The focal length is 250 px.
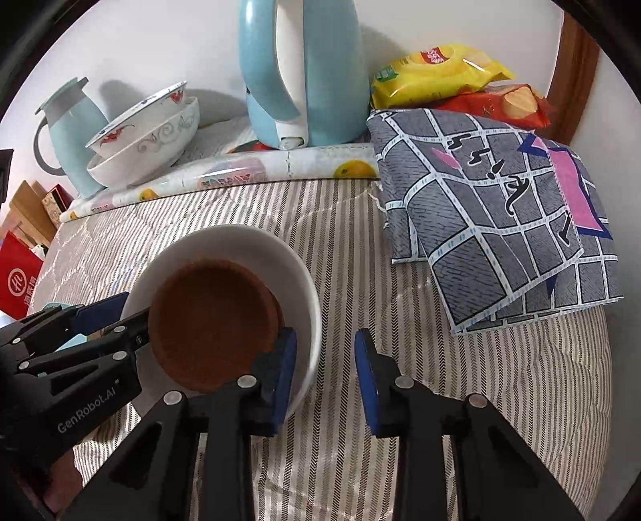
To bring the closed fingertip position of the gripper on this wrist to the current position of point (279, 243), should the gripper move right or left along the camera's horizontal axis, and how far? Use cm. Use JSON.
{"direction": "left", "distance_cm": 2.5}

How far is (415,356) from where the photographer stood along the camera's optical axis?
147mm

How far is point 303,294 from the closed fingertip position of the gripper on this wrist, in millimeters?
32

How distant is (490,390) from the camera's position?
12.9cm

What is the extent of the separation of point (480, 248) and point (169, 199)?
1.021ft

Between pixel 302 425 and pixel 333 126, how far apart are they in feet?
0.856

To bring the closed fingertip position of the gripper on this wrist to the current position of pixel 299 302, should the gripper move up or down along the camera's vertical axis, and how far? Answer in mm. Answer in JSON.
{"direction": "up", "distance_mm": 22}

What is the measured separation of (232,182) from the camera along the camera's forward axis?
0.746 ft

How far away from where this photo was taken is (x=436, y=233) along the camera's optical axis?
5.13 inches

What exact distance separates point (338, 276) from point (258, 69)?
0.543 ft

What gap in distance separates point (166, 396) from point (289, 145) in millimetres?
229

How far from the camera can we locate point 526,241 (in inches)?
5.68

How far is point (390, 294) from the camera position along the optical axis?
17.0 cm

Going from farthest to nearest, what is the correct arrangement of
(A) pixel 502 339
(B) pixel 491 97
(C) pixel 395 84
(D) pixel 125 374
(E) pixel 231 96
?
1. (E) pixel 231 96
2. (C) pixel 395 84
3. (B) pixel 491 97
4. (A) pixel 502 339
5. (D) pixel 125 374

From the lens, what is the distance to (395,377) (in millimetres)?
81

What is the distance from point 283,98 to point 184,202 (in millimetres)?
160

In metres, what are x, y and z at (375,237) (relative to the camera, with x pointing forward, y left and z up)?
(0.195, -0.040, 0.029)

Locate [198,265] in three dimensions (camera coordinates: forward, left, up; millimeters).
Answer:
(121, 69, 4)

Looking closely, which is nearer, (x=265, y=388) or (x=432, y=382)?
(x=265, y=388)

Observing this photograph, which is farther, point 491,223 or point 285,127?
point 285,127

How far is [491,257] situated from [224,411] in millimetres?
137

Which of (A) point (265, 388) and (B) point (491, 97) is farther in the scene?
(B) point (491, 97)

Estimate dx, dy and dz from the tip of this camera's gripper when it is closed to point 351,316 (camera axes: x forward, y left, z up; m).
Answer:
(0.036, -0.016, 0.007)

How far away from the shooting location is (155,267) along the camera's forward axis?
0.128 m

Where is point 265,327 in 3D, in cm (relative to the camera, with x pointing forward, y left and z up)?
(12.1, 3.1, -2.8)

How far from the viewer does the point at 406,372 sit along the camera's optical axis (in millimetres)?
144

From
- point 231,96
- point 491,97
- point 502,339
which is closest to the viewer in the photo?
point 502,339
